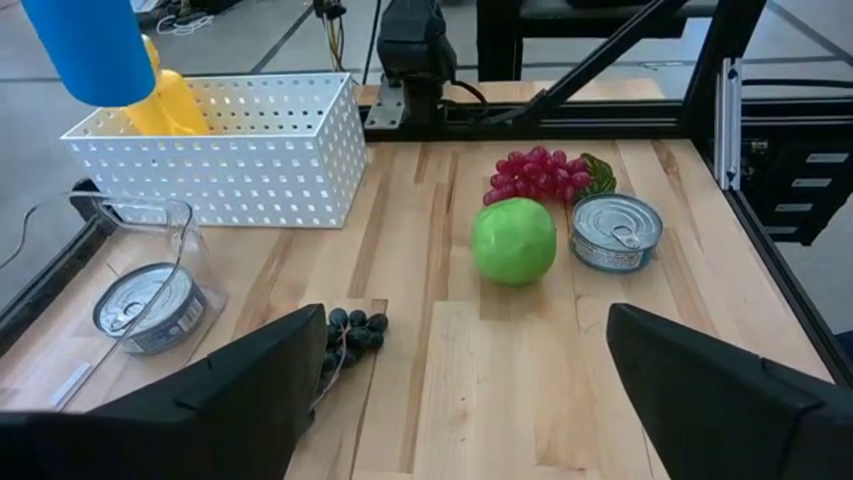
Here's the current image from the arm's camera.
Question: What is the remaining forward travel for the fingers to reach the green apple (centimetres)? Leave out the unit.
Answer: 26.0

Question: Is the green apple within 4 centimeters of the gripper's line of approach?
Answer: No

